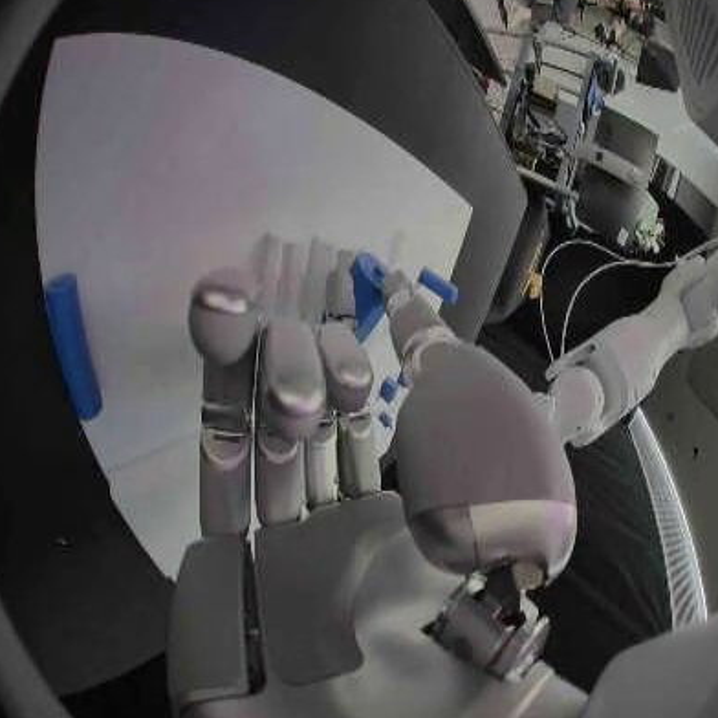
How far is the point at [466, 198] from me, looking through this camera? Spell it out.

twenty-six centimetres

The point at [552, 160] or the point at [348, 151], which one's closer?

the point at [348, 151]

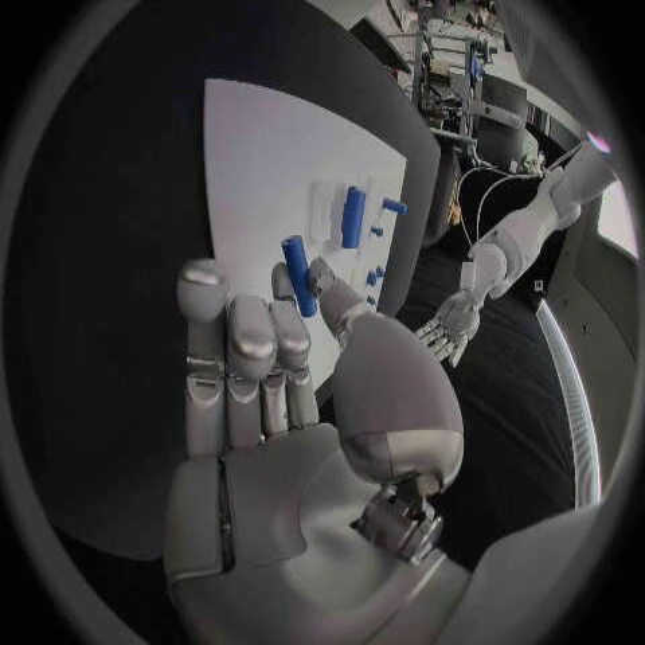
How far is the point at [211, 179] from me, looking through this camera? Spell it out.

ten centimetres

The point at [268, 270] or the point at [165, 309], which one's closer?

the point at [165, 309]

